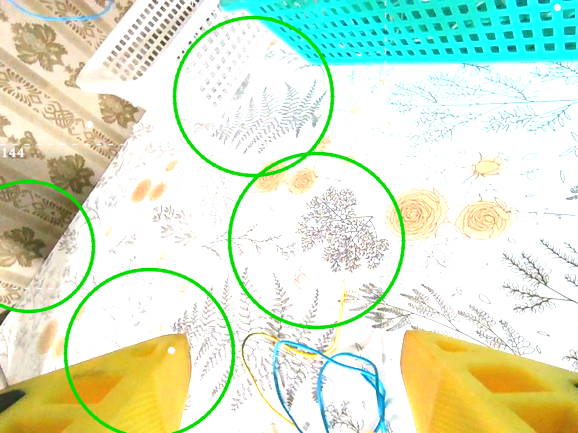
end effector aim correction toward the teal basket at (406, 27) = 84 mm right, 89 mm up
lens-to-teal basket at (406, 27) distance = 254 mm
